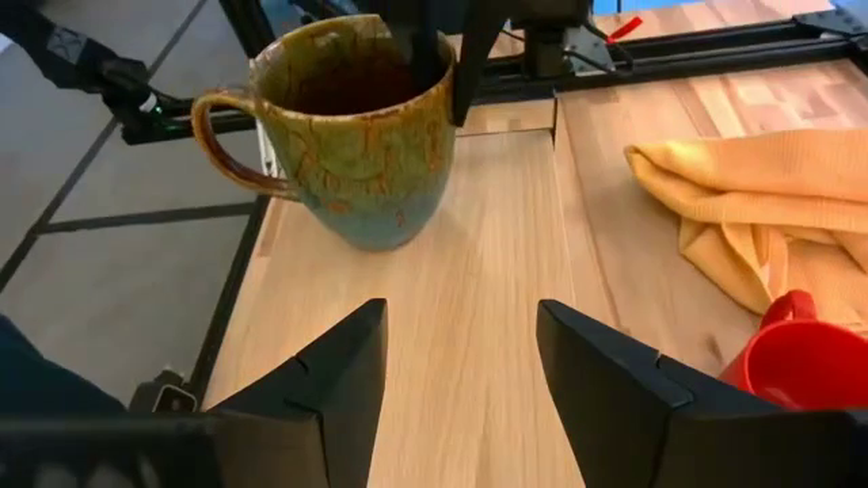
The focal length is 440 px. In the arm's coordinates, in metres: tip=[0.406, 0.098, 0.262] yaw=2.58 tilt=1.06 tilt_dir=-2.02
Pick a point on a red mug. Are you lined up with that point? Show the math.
Red mug: at (800, 365)
Where the gripper would land, going straight down: (506, 452)
Offset right in the picture ≈ 0.202 m
Offset up in the picture ≈ 0.072 m
Picture right, in the arm's axes = (cos(yaw), sin(yaw)) = (cos(2.58), sin(2.58)) = (-0.846, 0.533)
Picture up, in the arm's axes = (-sin(yaw), cos(yaw)) = (-0.533, -0.846)
Move = offset right × picture right + offset up × picture up = 0.202 × (-0.846, 0.533) + 0.072 × (-0.533, -0.846) = (-0.209, 0.047) m
New position = tip + move = (0.406, 0.098) + (-0.209, 0.047) = (0.197, 0.145) m
Length of the move = √((-0.209)² + 0.047²) = 0.214 m
Lined up (within 0.02 m)? 0.214 ≥ 0.02, so no
